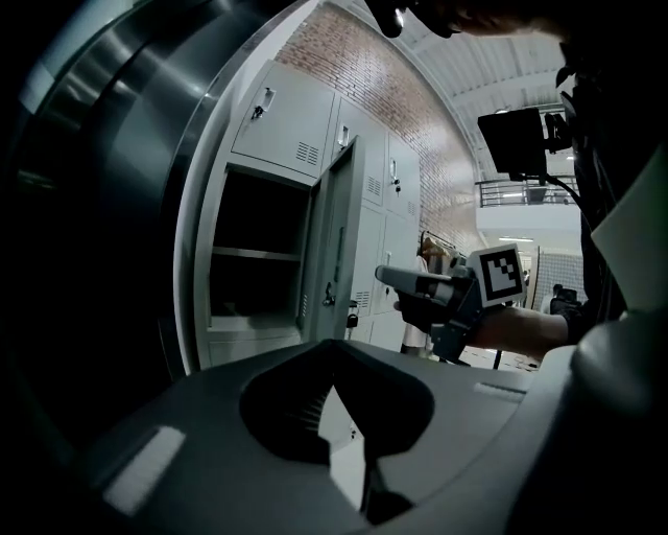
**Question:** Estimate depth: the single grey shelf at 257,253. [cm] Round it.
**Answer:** 40 centimetres

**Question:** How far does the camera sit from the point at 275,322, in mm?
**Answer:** 444 millimetres

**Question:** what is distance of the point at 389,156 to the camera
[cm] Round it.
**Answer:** 63 centimetres

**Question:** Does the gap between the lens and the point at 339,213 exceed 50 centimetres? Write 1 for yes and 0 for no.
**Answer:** 0

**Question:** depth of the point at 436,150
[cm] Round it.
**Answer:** 201 centimetres

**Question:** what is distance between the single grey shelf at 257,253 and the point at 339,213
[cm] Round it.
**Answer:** 26 centimetres

